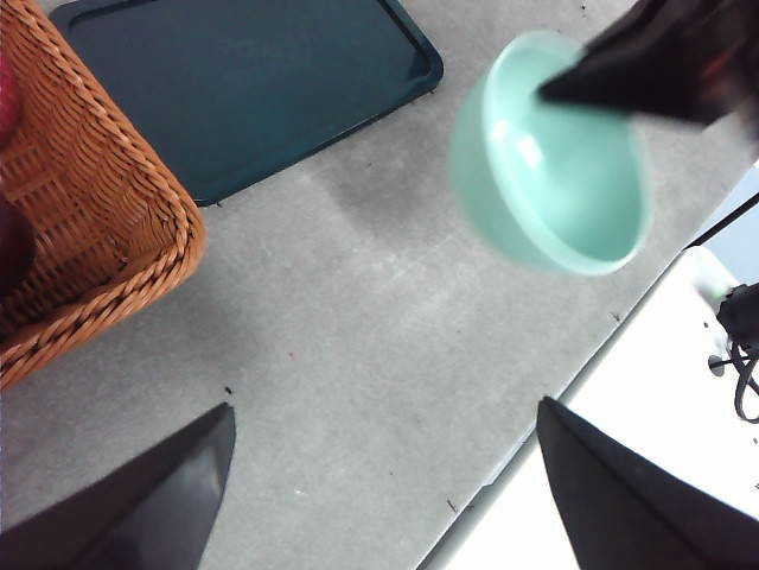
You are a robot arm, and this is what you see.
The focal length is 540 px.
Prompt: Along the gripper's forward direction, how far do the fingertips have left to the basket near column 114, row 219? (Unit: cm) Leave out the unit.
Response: 19.7

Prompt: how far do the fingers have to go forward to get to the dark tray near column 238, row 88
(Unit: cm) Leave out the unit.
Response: 31.0

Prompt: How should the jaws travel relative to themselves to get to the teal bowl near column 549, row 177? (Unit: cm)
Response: right 9.7 / up 1.8 / forward 22.6

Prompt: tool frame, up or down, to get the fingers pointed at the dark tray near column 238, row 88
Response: up

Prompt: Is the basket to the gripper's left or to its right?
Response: left

